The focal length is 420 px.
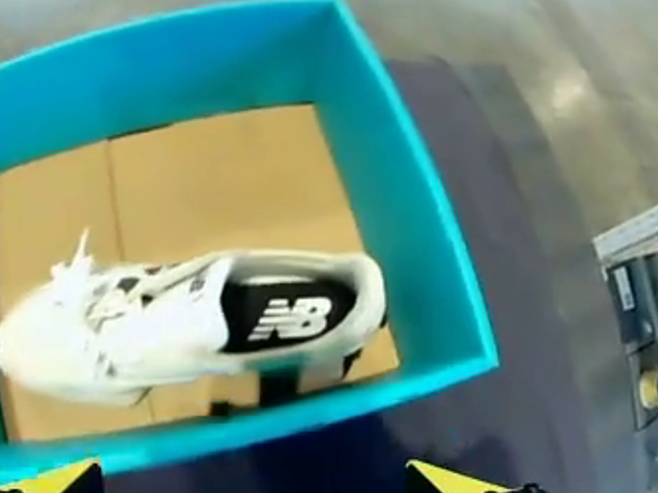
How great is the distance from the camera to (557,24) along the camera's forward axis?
2112 mm

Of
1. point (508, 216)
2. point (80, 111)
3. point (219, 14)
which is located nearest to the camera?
point (219, 14)

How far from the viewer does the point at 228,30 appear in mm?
296

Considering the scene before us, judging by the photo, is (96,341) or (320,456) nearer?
(96,341)

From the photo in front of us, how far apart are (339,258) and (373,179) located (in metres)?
0.10

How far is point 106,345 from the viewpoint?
0.708 ft

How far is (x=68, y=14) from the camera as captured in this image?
1.39 metres

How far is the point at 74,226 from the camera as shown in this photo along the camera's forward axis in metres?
0.33

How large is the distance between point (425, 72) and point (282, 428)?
0.45 meters

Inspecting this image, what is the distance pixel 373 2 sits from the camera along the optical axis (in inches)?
67.60

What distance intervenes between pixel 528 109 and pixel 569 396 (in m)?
0.37

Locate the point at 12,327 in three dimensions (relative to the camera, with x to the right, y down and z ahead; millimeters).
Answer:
(-224, 51, 231)

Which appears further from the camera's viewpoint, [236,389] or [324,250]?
[324,250]

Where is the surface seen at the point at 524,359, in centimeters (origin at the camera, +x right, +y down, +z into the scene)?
(20.3, 10.5, 38.3)

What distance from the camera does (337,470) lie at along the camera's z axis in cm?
31.1

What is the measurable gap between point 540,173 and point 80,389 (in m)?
0.53

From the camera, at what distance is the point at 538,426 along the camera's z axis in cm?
36.4

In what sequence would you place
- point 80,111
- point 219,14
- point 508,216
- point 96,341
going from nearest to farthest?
point 96,341
point 219,14
point 80,111
point 508,216

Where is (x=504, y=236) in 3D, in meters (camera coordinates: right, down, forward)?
(0.190, -0.016, 0.425)

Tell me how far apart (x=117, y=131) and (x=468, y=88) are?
16.28 inches

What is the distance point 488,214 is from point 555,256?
10.1 cm

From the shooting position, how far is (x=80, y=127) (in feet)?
1.08

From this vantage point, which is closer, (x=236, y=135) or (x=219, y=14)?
(x=219, y=14)
